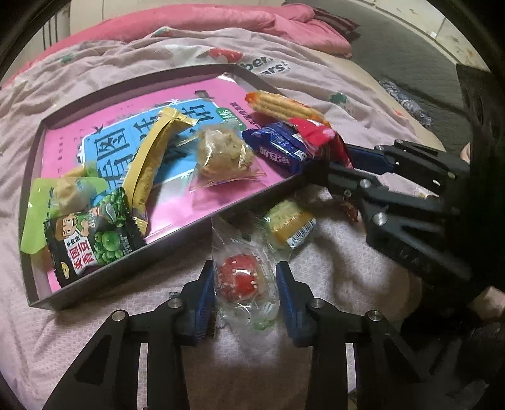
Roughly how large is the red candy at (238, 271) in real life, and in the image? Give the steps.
True size ≈ 2.5 cm
Endpoints: (238, 254), (238, 300)
Size in the image = 300 - 254 = 46 px
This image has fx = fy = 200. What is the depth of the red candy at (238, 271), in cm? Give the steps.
Depth = focal length · true size / size in the image = 200 · 2.5 / 46 = 10.9 cm
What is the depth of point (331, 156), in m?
0.118
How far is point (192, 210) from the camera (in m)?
0.141
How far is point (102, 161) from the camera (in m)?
0.141
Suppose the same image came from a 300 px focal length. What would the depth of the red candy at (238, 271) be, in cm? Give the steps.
Depth = focal length · true size / size in the image = 300 · 2.5 / 46 = 16.3 cm
